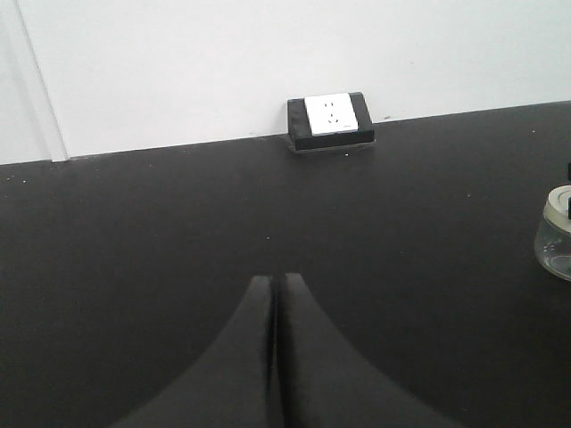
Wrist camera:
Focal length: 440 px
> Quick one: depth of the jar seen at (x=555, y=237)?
44.7 cm
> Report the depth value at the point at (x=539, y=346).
39.2 cm
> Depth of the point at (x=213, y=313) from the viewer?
45.3 cm
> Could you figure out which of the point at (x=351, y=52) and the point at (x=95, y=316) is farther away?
the point at (x=351, y=52)
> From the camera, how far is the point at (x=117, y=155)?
81.7 cm
